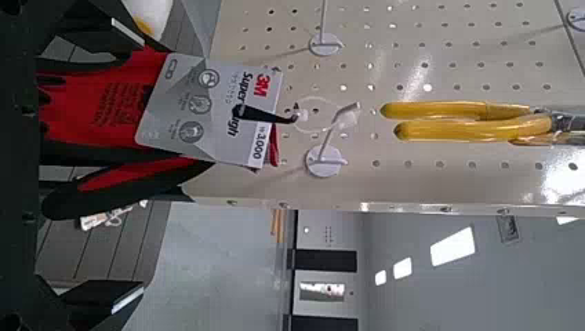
In this picture, how far from the camera is the gloves at column 104, row 117? A rough figure will do. Answer: Around 8 inches
10 inches — is point column 195, row 144 closer than that to the camera? (yes/no) Answer: Yes
What's the camera depth reading for the tag at column 214, row 108? A rough figure will do. Answer: Around 8 inches
What distance is point column 431, row 177 from the camera at? A rough figure will do. Answer: Around 11 inches
